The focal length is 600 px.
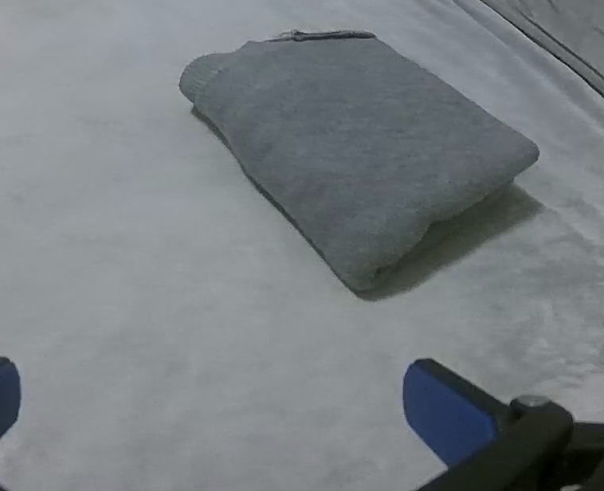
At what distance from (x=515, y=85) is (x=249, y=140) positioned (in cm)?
24.0

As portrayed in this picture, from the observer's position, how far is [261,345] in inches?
10.65

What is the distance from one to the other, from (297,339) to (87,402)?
0.099 m

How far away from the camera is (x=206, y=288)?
11.37 inches

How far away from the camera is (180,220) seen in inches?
12.52

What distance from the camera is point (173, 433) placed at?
0.770ft

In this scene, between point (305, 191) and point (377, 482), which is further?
point (305, 191)

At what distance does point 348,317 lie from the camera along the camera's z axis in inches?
11.33

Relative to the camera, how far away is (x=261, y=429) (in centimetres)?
24.2

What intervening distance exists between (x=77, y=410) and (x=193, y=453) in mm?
52

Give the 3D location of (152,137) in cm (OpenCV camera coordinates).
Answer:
(-9.3, -6.8, 36.3)

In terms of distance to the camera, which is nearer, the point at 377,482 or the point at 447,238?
the point at 377,482

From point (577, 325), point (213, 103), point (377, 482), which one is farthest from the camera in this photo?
point (213, 103)

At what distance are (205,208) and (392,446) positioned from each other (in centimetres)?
16.2

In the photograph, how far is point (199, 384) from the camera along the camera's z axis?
0.828 feet

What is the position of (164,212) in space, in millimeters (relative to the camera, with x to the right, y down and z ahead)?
(-75, -18, 320)

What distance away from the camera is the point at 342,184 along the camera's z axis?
0.305 meters

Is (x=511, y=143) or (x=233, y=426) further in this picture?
(x=511, y=143)

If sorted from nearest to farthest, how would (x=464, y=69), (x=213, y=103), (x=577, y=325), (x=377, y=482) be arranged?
(x=377, y=482) < (x=577, y=325) < (x=213, y=103) < (x=464, y=69)

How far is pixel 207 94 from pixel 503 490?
1.072ft

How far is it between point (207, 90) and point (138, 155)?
6.0 centimetres

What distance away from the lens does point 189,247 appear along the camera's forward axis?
0.305 m

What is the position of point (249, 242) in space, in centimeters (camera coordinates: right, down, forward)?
(-2.7, -0.1, 31.3)
